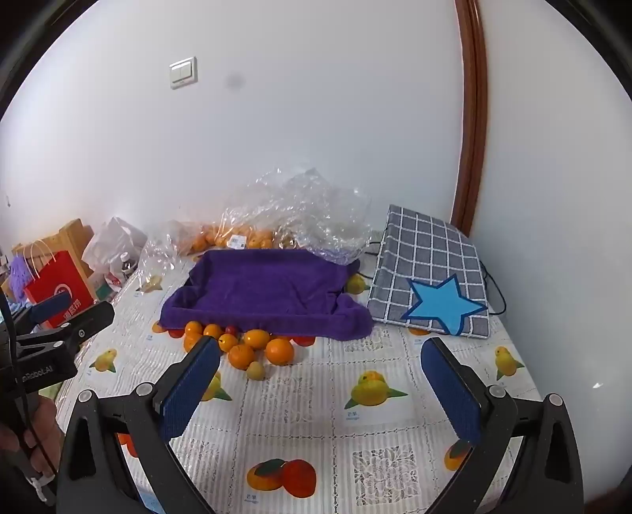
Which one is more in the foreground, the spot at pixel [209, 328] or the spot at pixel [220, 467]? The spot at pixel [220, 467].
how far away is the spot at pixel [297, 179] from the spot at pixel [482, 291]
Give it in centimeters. 52.9 centimeters.
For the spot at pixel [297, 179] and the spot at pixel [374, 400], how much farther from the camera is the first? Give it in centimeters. 33.0 centimeters.
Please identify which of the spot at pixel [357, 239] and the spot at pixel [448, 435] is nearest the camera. The spot at pixel [448, 435].
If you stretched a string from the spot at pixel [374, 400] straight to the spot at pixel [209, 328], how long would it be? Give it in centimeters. 28.5 centimeters.
